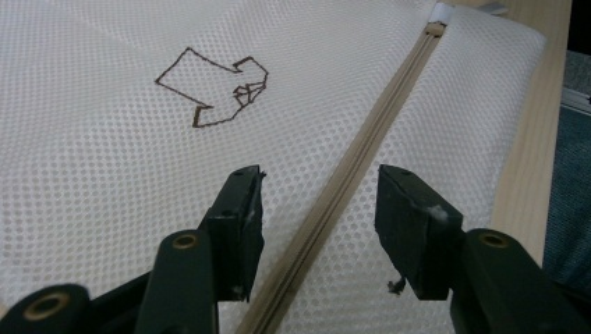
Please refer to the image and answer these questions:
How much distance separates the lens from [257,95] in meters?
0.187

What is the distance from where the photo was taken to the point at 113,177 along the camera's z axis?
15.5cm

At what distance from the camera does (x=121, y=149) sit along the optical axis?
162 mm

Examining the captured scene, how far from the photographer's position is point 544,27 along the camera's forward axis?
0.764ft

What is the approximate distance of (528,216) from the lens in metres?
0.154

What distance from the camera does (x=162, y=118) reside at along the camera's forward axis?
0.174 meters

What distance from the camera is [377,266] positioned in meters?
0.126

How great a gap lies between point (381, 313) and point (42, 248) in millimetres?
154

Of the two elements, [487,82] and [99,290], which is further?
[487,82]

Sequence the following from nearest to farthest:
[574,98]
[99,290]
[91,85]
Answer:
[99,290] < [91,85] < [574,98]

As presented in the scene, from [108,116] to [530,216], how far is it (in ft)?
0.769

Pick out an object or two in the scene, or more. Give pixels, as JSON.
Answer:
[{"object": "zipper", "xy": [389, 105]}]

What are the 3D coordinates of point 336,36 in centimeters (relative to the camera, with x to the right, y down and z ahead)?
(3.1, -9.4, 21.8)

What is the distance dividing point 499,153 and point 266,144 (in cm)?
13.0

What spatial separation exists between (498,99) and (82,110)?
25.0 centimetres

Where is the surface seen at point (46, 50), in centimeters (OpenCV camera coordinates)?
(-16.7, -7.8, 20.2)

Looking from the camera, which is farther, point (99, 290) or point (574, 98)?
point (574, 98)

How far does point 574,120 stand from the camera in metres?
0.231
